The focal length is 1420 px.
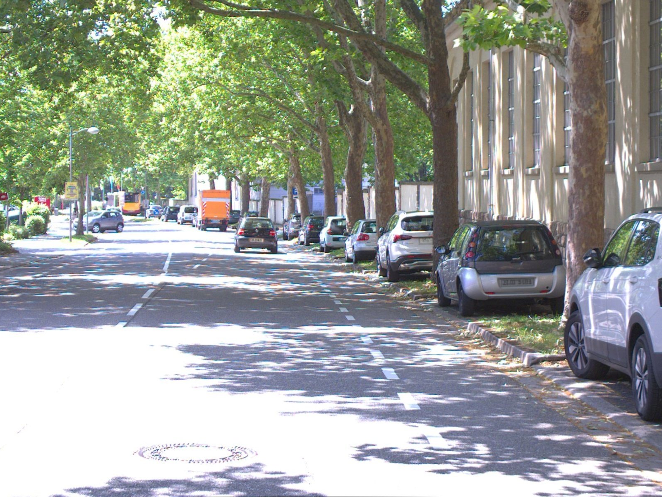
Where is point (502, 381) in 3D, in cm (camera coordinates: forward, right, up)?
(1354, 163, -126)

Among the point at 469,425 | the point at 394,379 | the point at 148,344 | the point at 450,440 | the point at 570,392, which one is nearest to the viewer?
the point at 450,440

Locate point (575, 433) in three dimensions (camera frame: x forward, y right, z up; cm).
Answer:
(1035, 178, -134)

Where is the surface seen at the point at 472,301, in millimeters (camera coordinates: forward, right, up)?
(22194, 2209, -824)

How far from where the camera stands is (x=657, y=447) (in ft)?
32.4

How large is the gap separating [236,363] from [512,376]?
2.93m

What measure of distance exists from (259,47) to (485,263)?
112ft

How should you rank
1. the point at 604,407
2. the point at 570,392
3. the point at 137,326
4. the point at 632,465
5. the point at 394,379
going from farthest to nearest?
the point at 137,326, the point at 394,379, the point at 570,392, the point at 604,407, the point at 632,465

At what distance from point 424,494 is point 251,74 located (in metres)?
58.1

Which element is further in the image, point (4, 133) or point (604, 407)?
point (4, 133)

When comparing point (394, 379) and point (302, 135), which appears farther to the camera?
point (302, 135)

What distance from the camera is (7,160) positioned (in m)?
64.1

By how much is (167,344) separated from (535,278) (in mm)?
6767

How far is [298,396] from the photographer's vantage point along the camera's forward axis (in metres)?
12.4

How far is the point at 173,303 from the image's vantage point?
963 inches

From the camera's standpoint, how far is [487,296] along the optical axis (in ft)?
70.9

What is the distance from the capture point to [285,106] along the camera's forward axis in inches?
2473

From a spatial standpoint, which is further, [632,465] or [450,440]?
[450,440]

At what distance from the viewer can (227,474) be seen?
8776mm

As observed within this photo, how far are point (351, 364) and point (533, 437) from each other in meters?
4.83

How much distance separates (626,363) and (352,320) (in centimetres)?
1013

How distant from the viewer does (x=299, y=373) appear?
14160mm

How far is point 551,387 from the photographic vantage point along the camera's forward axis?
13.1m
